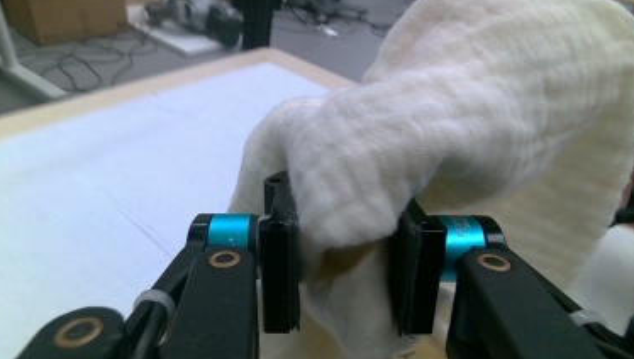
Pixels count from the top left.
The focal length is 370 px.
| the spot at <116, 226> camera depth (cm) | 26.2 |
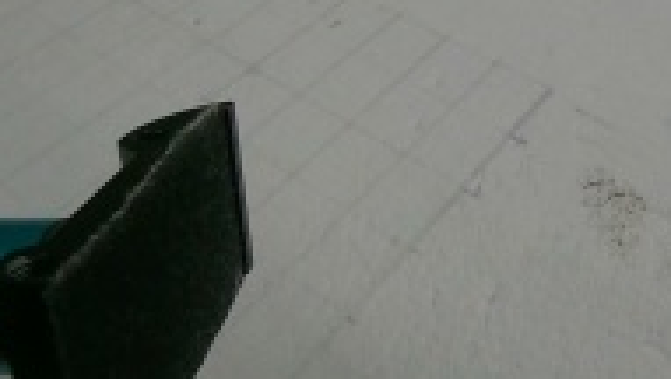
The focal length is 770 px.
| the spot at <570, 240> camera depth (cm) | 18.9 |
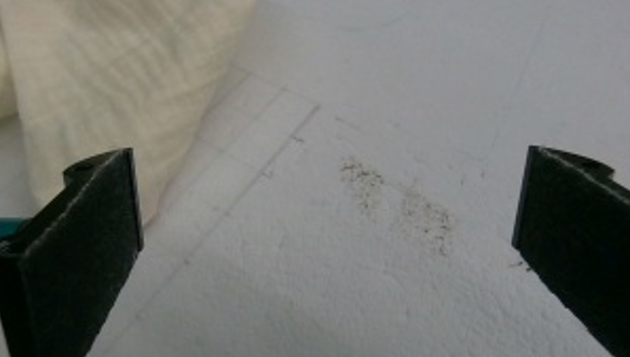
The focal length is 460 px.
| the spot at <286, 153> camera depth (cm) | 19.3 |
